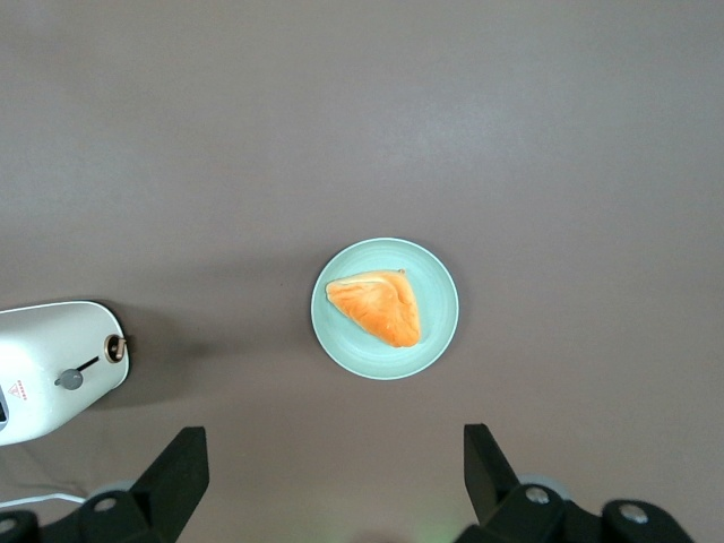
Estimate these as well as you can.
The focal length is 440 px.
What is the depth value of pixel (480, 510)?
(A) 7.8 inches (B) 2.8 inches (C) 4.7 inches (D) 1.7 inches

C

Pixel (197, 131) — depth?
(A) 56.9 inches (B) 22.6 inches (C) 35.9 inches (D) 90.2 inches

B

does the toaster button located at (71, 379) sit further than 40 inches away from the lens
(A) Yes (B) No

B

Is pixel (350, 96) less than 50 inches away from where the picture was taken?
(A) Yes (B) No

A

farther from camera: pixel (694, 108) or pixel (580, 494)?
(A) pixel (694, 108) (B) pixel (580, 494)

B

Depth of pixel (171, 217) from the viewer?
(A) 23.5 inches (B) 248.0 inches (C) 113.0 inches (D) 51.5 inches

A

